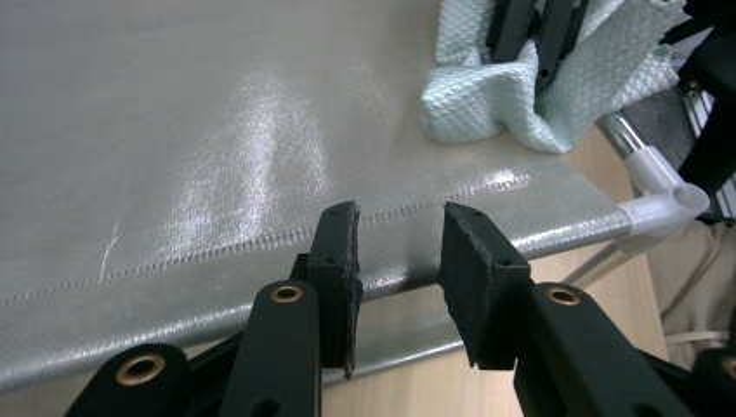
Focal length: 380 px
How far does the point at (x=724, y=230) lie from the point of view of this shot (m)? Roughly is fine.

about 0.42 meters

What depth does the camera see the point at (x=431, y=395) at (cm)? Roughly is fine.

about 27 centimeters

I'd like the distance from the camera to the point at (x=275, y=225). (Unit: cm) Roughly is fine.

about 15 centimeters

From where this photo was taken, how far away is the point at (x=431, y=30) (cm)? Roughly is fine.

about 23 centimeters

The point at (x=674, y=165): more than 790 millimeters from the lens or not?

yes

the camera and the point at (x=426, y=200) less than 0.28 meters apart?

yes

